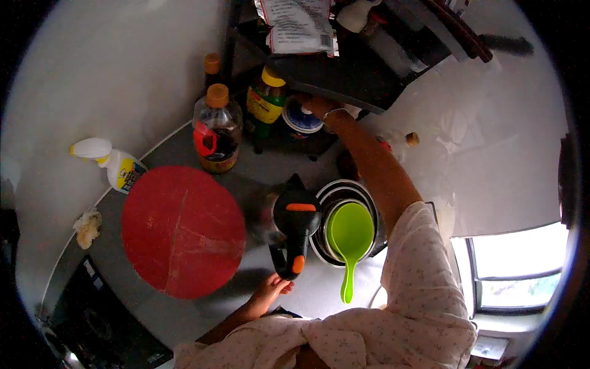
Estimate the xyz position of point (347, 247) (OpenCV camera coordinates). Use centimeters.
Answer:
(18.5, 20.3, 53.4)

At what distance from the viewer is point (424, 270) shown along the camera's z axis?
0.166 metres

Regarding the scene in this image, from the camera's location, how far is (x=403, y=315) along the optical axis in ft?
0.484

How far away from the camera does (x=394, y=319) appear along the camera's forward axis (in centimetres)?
15.2

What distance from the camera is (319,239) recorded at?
1.630 ft

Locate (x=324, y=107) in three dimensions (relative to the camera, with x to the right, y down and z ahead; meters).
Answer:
(0.078, -0.154, 0.371)

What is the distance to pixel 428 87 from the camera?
650 mm

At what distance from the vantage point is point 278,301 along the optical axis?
49.5 cm

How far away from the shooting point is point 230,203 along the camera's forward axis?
38.2 cm

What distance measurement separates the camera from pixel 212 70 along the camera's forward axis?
1.062 feet

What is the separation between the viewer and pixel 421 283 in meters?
0.157

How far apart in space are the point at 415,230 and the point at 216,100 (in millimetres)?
340

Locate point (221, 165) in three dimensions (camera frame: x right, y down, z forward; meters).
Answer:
(-0.157, -0.038, 0.436)
